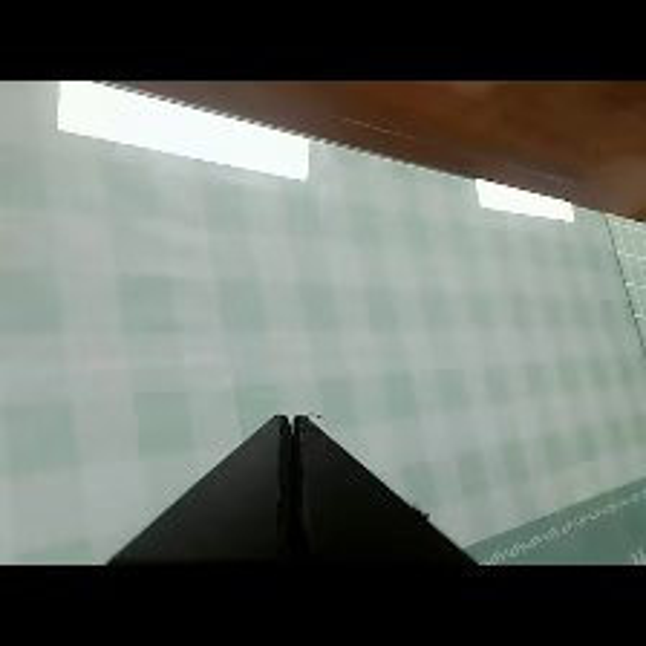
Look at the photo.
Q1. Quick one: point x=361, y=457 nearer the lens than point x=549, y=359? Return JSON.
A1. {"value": true}

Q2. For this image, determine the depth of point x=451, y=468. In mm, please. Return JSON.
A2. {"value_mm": 616}

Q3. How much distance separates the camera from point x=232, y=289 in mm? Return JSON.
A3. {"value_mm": 500}

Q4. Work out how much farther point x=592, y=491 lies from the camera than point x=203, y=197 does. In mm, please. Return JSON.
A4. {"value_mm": 269}

